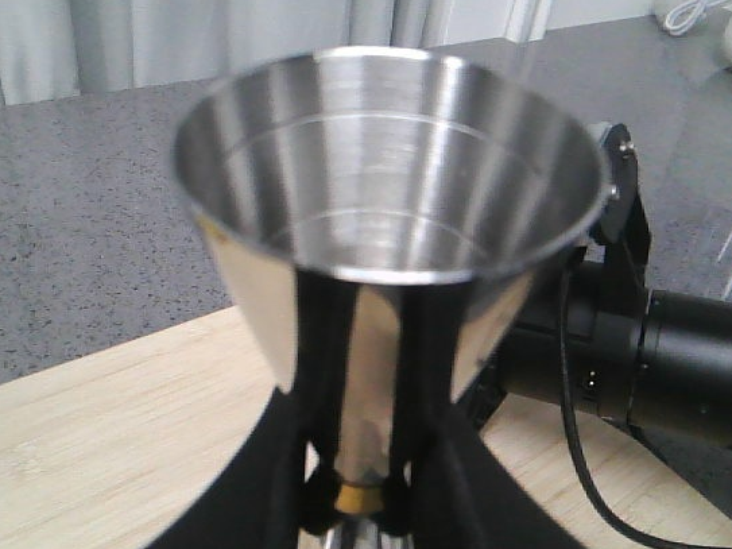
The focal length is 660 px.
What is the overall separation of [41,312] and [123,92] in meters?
0.292

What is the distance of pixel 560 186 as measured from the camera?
94 mm

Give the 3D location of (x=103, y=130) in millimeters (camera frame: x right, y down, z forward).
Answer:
(-211, -116, 531)

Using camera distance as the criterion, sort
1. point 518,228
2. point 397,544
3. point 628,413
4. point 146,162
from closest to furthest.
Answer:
point 397,544 < point 518,228 < point 628,413 < point 146,162

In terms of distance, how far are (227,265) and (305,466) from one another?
0.033 metres

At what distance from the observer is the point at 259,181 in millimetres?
99

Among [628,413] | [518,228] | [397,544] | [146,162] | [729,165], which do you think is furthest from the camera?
[729,165]

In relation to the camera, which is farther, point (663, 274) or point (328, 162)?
point (663, 274)

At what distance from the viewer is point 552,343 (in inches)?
10.21

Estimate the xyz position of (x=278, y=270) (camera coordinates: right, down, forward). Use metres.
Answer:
(-0.008, 0.000, 0.064)

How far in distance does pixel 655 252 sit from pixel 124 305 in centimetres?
37.3

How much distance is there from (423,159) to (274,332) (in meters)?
0.046

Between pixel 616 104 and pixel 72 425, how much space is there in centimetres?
64.9

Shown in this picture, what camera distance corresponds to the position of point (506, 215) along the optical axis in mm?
103

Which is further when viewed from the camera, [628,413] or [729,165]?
[729,165]

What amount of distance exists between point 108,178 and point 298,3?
30.2 centimetres

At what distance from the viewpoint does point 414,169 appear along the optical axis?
109 millimetres

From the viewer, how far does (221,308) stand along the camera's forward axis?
38.6cm

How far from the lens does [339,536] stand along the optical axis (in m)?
0.072

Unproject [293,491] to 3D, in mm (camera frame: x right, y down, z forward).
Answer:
(-9, 26, 83)

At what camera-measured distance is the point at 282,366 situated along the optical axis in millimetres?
82

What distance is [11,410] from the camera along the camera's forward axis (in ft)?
0.961
